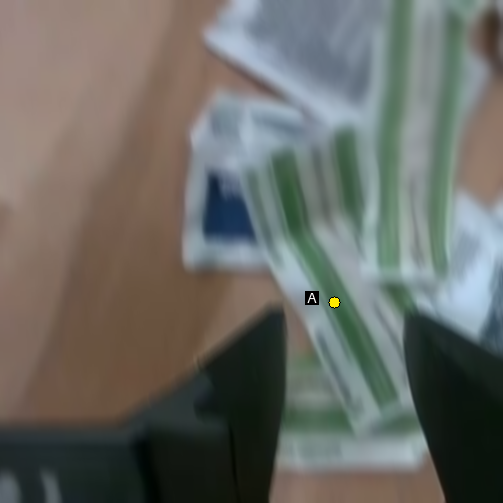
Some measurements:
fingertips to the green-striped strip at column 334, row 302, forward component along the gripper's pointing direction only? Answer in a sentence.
The green-striped strip at column 334, row 302 lies ahead of the gripper tips, along the gripper axis, by 21 mm.

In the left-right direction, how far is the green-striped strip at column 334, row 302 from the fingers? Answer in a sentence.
To line the gripper up with the green-striped strip at column 334, row 302, it needs to move 3 mm to the left.

